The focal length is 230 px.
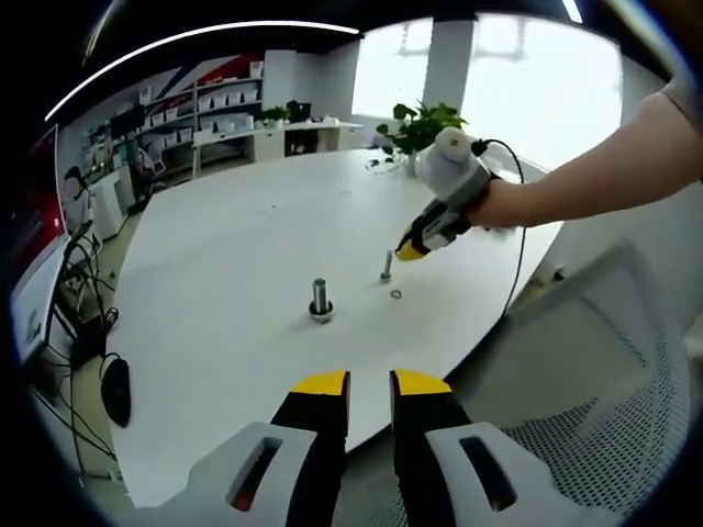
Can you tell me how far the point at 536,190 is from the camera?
7.84 inches

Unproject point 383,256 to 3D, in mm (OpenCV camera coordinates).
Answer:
(35, -23, 475)

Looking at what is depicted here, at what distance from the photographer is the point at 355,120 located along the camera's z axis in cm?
390.9

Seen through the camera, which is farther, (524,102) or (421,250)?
(524,102)

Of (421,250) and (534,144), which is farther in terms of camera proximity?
(534,144)

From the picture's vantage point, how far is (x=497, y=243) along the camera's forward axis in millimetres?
579

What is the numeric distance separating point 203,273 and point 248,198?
374mm

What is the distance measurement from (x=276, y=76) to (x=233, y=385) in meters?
5.840

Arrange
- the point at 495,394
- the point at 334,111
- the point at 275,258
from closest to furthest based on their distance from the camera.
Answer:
the point at 495,394
the point at 275,258
the point at 334,111

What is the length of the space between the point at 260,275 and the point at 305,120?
3808mm

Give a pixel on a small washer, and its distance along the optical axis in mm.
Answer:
(395,294), 393 mm

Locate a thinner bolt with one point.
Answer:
(387, 265)

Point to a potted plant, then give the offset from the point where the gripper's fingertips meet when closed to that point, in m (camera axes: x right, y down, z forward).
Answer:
[420, 123], offset (0.229, -0.660, 0.707)

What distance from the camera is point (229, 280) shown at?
378 millimetres

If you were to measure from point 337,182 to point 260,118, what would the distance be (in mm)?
3078

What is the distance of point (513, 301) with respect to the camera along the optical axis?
0.405 meters

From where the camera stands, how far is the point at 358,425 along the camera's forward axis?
22.3 cm

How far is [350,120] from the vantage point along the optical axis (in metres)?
3.982

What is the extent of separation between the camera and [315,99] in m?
4.382

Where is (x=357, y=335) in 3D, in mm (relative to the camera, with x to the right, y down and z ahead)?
(-13, 96, 322)

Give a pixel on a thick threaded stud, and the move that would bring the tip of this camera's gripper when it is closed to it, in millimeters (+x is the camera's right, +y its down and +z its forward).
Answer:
[320,299], offset (-61, -8, 188)
